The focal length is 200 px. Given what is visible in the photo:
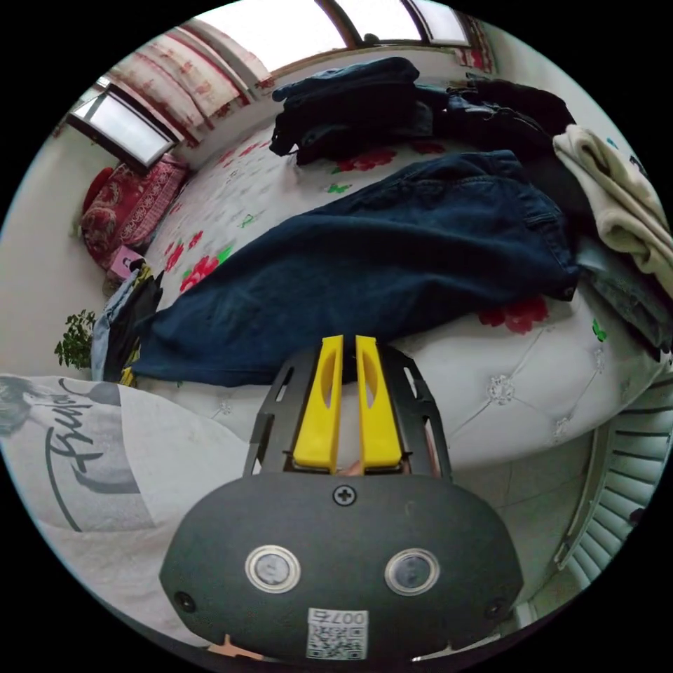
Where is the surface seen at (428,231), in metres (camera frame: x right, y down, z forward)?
(0.103, -0.128, 0.191)

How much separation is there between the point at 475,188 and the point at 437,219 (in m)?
0.088

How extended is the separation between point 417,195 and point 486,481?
1.303 ft

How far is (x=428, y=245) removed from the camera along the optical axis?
0.643 feet

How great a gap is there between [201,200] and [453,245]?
3.741 feet

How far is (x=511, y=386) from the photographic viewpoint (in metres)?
0.177

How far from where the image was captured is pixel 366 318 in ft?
0.709

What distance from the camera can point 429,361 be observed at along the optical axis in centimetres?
21.8

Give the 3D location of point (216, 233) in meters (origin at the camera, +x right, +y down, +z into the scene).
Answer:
(-0.372, -0.334, 0.476)

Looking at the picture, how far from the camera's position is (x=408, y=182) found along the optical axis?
0.240 meters

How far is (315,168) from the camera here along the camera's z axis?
1.327 feet

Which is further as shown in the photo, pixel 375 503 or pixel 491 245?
pixel 491 245

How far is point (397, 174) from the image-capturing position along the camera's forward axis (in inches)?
9.90

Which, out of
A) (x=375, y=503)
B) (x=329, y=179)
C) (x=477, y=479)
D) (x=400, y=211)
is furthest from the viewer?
(x=329, y=179)

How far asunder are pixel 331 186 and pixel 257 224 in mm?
192

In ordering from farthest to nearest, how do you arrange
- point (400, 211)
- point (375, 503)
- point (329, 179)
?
1. point (329, 179)
2. point (400, 211)
3. point (375, 503)

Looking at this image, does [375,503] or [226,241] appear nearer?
[375,503]

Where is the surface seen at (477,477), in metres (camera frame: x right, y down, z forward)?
(0.162, 0.156, 0.164)

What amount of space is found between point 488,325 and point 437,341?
74 millimetres

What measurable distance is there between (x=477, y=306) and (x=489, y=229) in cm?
10.8

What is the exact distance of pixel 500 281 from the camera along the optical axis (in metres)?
0.176

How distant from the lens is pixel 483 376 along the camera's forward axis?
19.2 centimetres

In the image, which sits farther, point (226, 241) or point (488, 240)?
point (226, 241)
